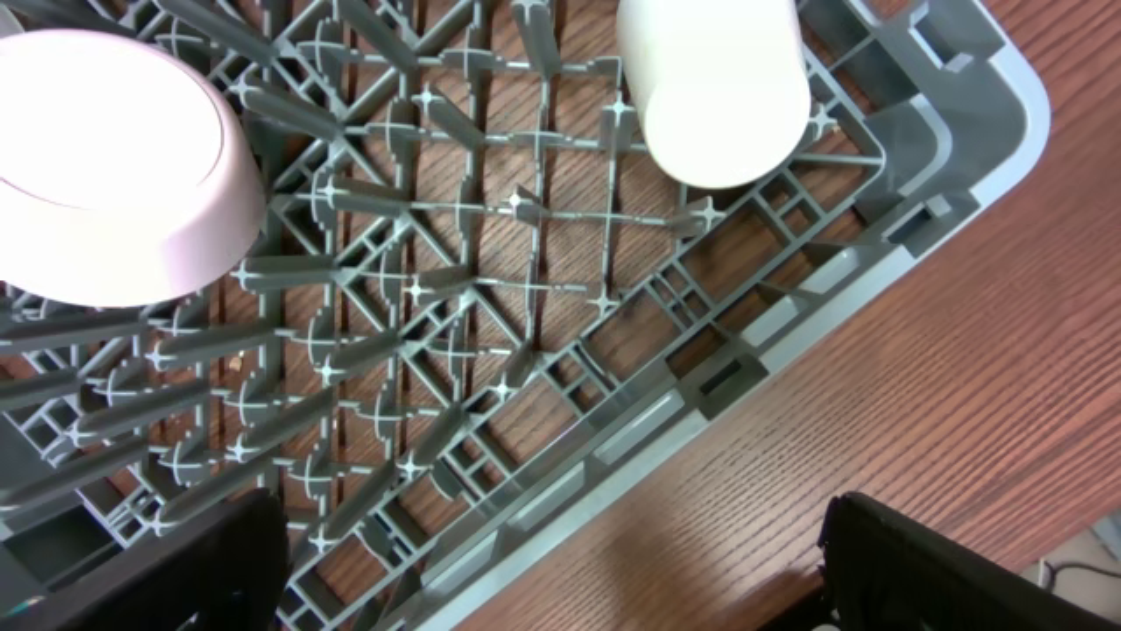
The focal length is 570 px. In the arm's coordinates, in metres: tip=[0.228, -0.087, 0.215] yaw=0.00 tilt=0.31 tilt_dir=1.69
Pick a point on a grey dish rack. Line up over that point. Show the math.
Grey dish rack: at (932, 111)
Spot straight below the gripper: (572, 329)
Offset right in the picture ≈ 0.149 m
Offset up in the picture ≈ 0.103 m
Picture right, in the arm's axes = (cos(yaw), sin(yaw)) = (cos(0.00), sin(0.00)) = (1.000, 0.000)
Picture up, in the arm's axes = (-sin(yaw), cos(yaw)) = (0.000, 1.000)
Move = offset right · picture right + offset up · picture up = 0.149 · (1.000, 0.000) + 0.103 · (0.000, 1.000) = (0.149, 0.103) m
Target = tip + move = (0.228, -0.087) + (0.149, 0.103) = (0.377, 0.016) m
Distance to move = √(0.149² + 0.103²) = 0.181 m
Already lined up (within 0.02 m)? 0.181 ≥ 0.02, so no
